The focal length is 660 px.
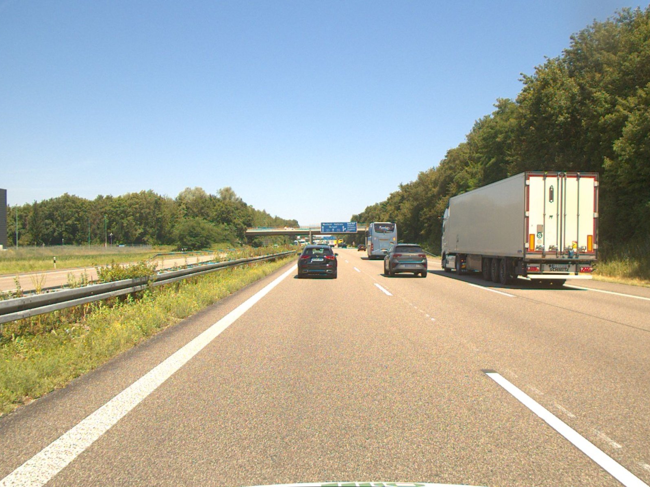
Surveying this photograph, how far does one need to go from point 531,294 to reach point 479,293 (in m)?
1.61

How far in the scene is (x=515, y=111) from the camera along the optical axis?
64349 mm

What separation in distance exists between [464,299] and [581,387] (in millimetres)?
11389

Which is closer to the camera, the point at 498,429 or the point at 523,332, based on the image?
the point at 498,429

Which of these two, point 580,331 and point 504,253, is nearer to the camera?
point 580,331

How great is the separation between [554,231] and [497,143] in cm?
5045

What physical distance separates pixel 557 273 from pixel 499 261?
96.8 inches

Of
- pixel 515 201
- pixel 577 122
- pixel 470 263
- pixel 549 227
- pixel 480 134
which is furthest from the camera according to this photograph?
pixel 480 134

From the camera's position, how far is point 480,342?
407 inches

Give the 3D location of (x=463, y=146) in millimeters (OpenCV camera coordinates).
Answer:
(16765, -11148, 78936)

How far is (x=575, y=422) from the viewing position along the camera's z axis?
5.72 meters

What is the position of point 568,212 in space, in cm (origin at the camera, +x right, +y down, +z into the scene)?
(825, -101, 2198)

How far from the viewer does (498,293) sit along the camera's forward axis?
2055cm

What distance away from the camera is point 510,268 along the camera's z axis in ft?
82.6

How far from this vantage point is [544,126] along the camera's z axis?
48.4 metres

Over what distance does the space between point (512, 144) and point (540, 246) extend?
144ft

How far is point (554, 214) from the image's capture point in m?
21.9

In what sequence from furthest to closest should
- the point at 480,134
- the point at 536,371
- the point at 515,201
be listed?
the point at 480,134
the point at 515,201
the point at 536,371

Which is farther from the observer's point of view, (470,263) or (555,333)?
(470,263)

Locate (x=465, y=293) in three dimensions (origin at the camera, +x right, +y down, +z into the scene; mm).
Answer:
(4514, 1516, 20959)

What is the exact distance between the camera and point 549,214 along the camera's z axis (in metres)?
22.0

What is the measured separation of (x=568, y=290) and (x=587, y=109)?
26.5 m

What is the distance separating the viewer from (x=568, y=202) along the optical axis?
2200 centimetres
